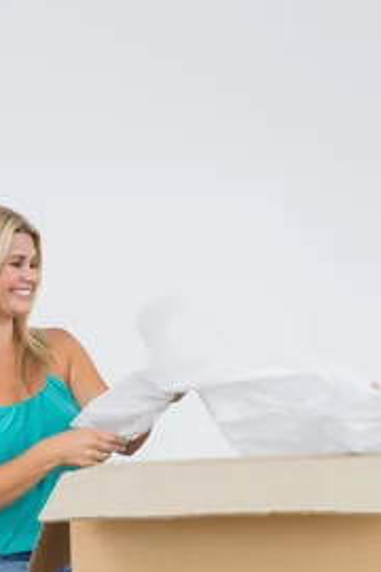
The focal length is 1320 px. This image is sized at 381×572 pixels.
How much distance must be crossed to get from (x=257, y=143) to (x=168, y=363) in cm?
223

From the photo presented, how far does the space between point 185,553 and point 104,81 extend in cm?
221

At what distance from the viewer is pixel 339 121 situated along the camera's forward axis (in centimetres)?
378

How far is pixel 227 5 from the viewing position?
3.71 m

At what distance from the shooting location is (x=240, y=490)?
1344 mm

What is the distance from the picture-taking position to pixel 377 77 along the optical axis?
377cm

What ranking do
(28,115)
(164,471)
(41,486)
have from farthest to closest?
(28,115)
(41,486)
(164,471)

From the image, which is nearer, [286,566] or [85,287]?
[286,566]

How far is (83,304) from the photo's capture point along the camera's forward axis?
339 cm

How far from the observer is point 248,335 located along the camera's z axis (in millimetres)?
3675

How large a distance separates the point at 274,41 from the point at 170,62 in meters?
0.34

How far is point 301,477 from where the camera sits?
52.8 inches

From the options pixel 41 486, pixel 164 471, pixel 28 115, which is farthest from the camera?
pixel 28 115

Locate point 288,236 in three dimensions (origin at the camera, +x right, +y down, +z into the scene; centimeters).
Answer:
(28, -14, 375)

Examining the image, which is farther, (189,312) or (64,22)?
(64,22)

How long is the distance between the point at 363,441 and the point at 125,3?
2264mm

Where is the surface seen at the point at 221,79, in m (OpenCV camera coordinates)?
(0.08, -0.56, 3.69)

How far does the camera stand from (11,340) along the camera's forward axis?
2014mm

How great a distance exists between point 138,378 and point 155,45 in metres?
2.12

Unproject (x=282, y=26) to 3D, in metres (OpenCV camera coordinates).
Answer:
(0.26, -0.72, 3.77)

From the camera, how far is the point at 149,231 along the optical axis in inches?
138

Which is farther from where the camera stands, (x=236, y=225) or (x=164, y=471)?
(x=236, y=225)

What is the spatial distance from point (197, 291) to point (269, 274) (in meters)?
0.24
